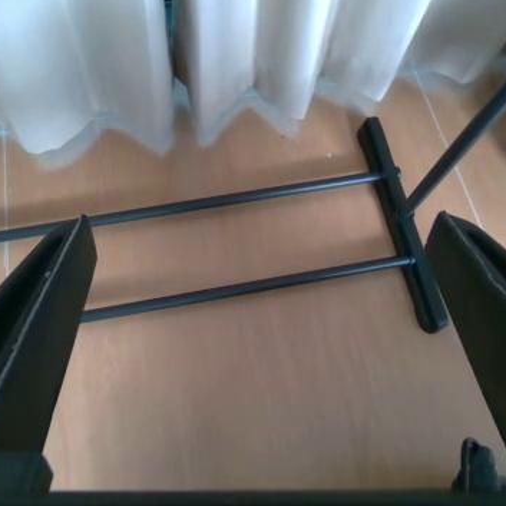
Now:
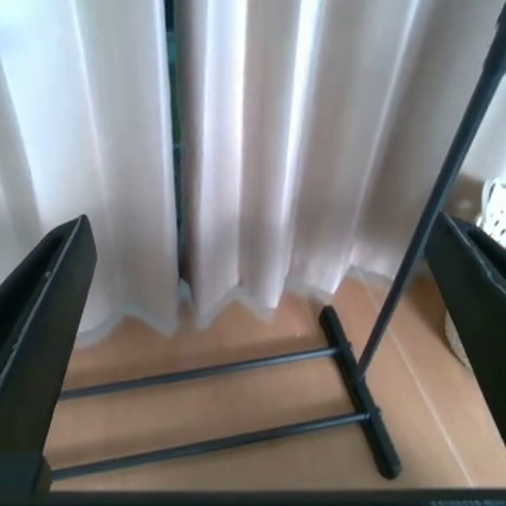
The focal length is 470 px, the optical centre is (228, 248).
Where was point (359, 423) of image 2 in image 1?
[400, 268]
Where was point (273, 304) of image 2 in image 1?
[299, 115]
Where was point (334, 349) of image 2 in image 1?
[376, 175]
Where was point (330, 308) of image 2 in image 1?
[374, 122]
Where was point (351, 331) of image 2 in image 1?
[400, 152]
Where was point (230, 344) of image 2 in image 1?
[241, 167]
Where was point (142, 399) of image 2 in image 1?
[131, 236]
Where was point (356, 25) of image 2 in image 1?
out of view
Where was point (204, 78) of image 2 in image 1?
out of view
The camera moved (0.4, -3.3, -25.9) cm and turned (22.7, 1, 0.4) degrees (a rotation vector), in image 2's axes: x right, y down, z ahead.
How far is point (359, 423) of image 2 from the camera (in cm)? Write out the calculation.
Match in image 1: (400, 268)
Lens distortion: small
Corrected for the turn = (400, 268) rotated by (-22.7, -1, -0.4) degrees = (409, 466)
Disparity in x = 409 - 359 = 50 px
Pixels from centre = 409 - 228 = 181 px
Depth = (focal length * move right - pixels from centre * move ahead) / disparity = (470 * 0.4 - 181 * (-25.9)) / 50 = (188 - (-4687.9)) / 50 = 4875.9 / 50 = 97.5 cm
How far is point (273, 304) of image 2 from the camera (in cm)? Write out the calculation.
Match in image 1: (299, 115)
Lens distortion: small
Corrected for the turn = (299, 115) rotated by (-22.7, -1, -0.4) degrees = (288, 305)
Disparity in x = 288 - 273 = 15 px
Pixels from centre = 288 - 228 = 60 px
Depth = (focal length * move right - pixels from centre * move ahead) / disparity = (470 * 0.4 - 60 * (-25.9)) / 15 = (188 - (-1554)) / 15 = 1742 / 15 = 116.1 cm
